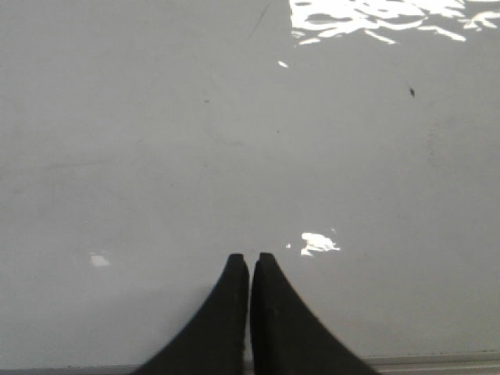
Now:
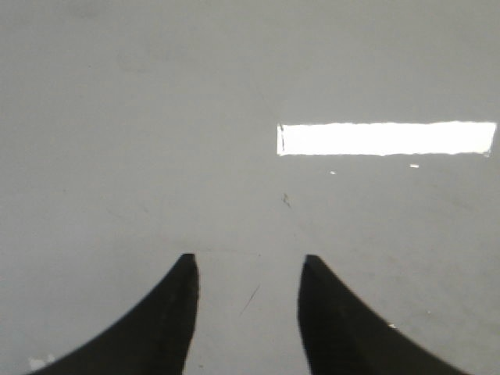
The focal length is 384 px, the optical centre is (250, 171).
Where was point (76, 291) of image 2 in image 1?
[36, 34]
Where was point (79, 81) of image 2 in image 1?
out of view
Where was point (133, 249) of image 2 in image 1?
out of view
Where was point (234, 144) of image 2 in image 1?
out of view
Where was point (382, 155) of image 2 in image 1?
out of view
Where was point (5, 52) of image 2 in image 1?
out of view
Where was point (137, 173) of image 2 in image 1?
out of view
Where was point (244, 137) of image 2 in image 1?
out of view
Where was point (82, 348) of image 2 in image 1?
on the gripper
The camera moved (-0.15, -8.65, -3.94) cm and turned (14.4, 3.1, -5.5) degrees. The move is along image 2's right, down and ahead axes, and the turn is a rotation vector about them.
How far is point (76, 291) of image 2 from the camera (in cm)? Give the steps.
Match in image 1: (36, 34)
Lens distortion: small
With the camera's turn undone = (36, 34) rotated by (-14.4, -3.1, 5.5) degrees = (32, 113)
Disparity in y = 113 - 291 = -178 px
Pixels from centre = 113 - 171 = -58 px
Depth = (focal length · move down - pixels from centre · move ahead) / disparity = (384 · (-8.65) - (-58) · (-3.94)) / (-178) = (-3321.6 - 228.52) / (-178) = -3550.12 / (-178) = 19.9 cm
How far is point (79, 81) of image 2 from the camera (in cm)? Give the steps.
Match in image 1: out of view, so can't triangulate
Depth ≈ 24.7 cm
